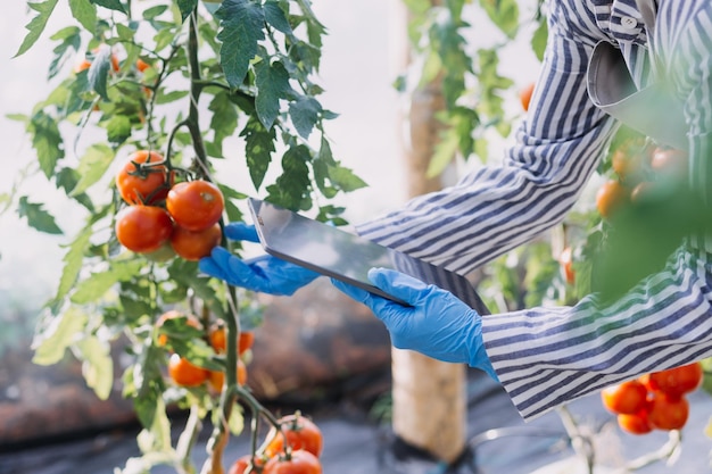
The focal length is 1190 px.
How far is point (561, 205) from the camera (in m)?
1.35
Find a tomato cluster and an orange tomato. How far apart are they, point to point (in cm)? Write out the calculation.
Tomato cluster: pixel (166, 209), depth ≈ 126.0 cm
Orange tomato: pixel (677, 380), depth ≈ 148.4 cm
Difference in the image plane ≈ 63.9 cm
Depth difference = 148.4 − 126.0 = 22.4 cm
Total distance = √(difference in the image plane² + depth difference²) = √(63.9² + 22.4²) = 67.7 cm
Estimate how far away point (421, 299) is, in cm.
117.4
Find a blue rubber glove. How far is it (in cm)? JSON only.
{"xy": [425, 318], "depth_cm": 115.2}
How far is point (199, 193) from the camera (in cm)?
119.7
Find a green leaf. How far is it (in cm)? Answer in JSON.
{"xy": [73, 263], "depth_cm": 131.8}
